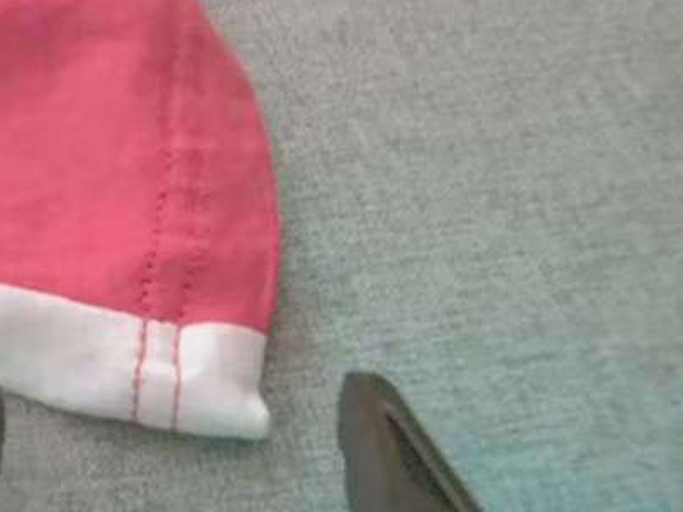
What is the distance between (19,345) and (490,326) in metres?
0.066

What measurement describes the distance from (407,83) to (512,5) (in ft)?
0.098

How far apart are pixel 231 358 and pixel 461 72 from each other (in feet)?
0.238

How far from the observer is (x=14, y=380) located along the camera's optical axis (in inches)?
4.16

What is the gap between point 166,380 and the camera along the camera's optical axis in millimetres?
106

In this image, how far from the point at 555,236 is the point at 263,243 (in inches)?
1.79

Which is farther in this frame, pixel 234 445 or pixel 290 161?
pixel 290 161

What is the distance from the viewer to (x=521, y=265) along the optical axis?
131 mm

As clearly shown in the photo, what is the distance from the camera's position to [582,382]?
4.78 inches

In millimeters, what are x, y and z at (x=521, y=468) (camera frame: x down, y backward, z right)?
(28, -113, 23)

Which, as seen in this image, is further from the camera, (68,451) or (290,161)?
(290,161)

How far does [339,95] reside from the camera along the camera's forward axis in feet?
0.486

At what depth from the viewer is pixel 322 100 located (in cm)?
14.7

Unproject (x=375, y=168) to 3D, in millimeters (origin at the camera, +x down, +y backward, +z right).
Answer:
(-14, -139, 5)

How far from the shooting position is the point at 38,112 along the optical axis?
0.115 m

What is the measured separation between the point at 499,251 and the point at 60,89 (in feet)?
0.225

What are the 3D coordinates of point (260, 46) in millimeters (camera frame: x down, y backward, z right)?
(-37, -154, -15)

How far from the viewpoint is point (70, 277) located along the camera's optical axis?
10.7 centimetres

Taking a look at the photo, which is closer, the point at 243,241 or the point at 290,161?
the point at 243,241

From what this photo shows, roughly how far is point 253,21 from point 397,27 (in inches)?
1.02

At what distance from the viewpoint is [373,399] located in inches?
3.96
